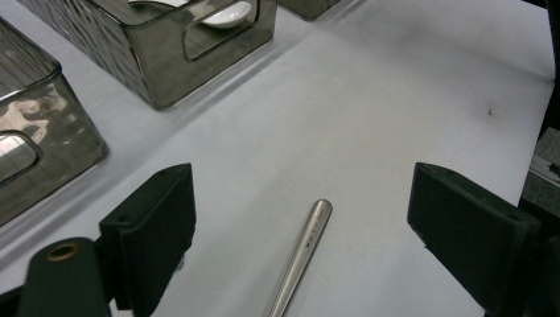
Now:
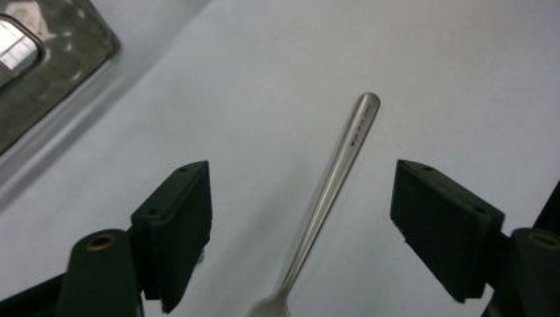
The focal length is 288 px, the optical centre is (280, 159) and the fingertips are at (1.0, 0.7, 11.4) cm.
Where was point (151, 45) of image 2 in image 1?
[136, 153]
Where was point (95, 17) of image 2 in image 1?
[92, 131]
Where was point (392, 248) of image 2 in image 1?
out of view
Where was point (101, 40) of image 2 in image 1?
[93, 148]
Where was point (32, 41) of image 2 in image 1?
[33, 150]
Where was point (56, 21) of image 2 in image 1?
[59, 134]
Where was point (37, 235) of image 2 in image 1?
out of view
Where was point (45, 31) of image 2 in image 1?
[47, 141]
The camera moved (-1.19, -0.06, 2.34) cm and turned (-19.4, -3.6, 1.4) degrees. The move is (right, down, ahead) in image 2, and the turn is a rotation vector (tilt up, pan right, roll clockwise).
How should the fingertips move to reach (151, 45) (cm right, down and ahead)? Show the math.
In image 1: (136, 153)
Lens distortion: small, but the parallax is too slight for a reliable depth
Depth ≈ 18.3 cm
Right of the camera = (x - centre x) × depth / focal length = (151 - 280) × 18.3 / 288 = -8.2 cm
Down from the camera = (y - centre y) × depth / focal length = (45 - 159) × 18.3 / 288 = -7.2 cm
From the fingertips = (right, down, depth) - fingertips = (-8.2, -7.2, 18.3) - (1.0, 0.7, 11.4) = (-9.2, -7.9, 6.9) cm
Between the fingers? no
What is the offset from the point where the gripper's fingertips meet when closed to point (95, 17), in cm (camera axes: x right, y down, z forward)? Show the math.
In image 1: (92, 131)
Lens distortion: small, but the parallax is too slight for a reliable depth
Depth ≈ 15.4 cm
Right of the camera ≈ -10.0 cm
Down from the camera ≈ -7.7 cm
From the fingertips = (right, down, depth) - fingertips = (-10.0, -7.7, 15.4) - (1.0, 0.7, 11.4) = (-11.0, -8.4, 4.0) cm
Between the fingers? no
